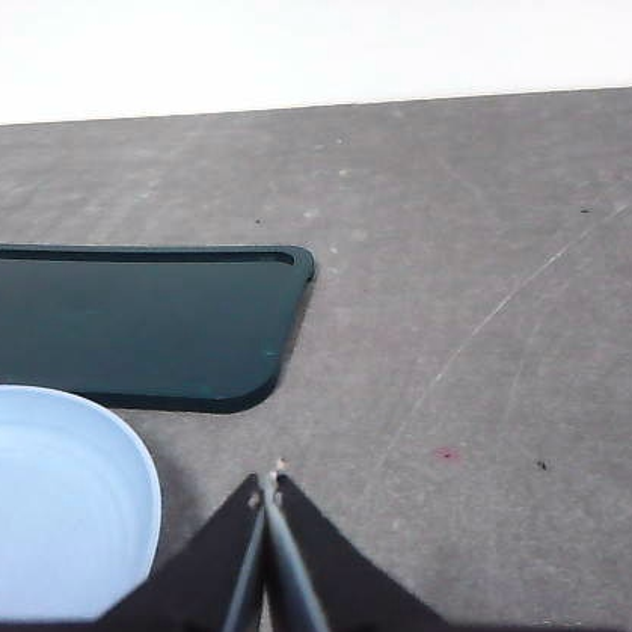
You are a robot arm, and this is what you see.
Prompt: Would nudging the camera leftward bring the plate located at column 2, row 501 closer to the middle of the view?
Response: yes

Prompt: If this image were displayed mirrored, would the part of the plate located at column 2, row 501 show up on the right or left half?
Response: right

Prompt: Suppose a robot must pull the black tray located at column 175, row 328, not push it, so it ends up further off-centre in the image. Which side of the black tray located at column 175, row 328 should the gripper hold, right or left?
Response: left

